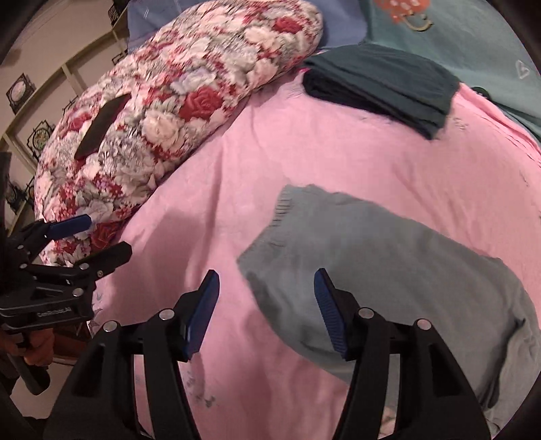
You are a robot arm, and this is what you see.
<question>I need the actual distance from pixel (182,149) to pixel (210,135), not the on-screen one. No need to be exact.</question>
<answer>My estimate is 6 cm.</answer>
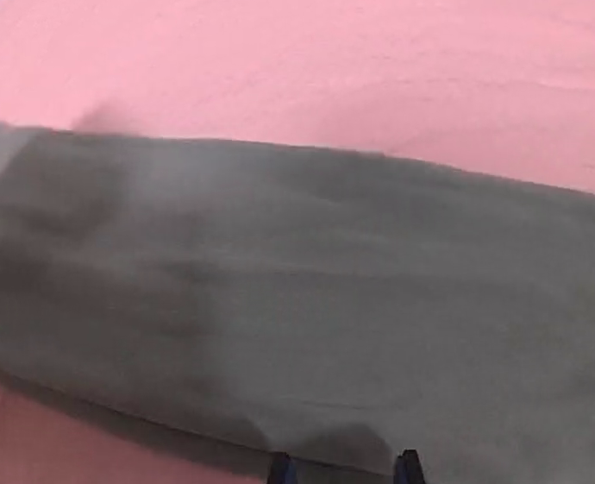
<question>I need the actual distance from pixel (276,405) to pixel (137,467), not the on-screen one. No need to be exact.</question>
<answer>My estimate is 5 cm.</answer>
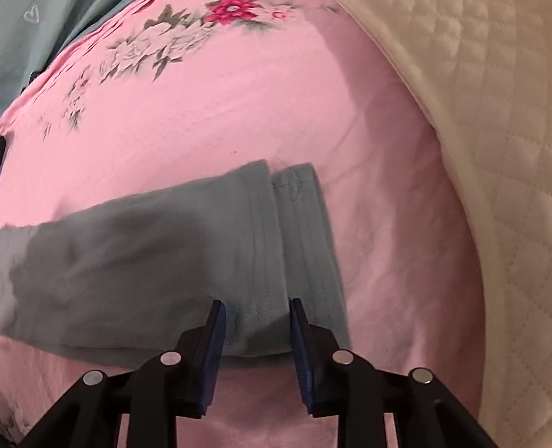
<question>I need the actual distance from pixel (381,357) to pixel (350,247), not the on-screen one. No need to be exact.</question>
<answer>My estimate is 6 cm.</answer>
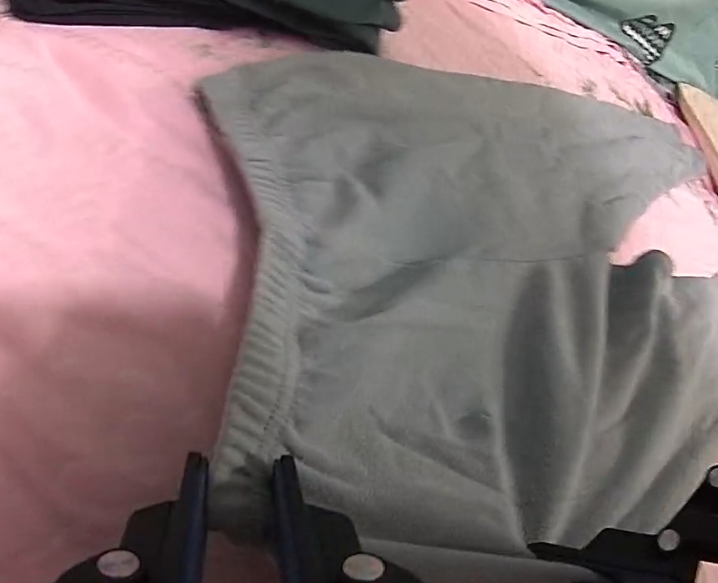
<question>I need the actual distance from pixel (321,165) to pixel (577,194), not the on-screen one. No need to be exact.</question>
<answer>My estimate is 21 cm.</answer>
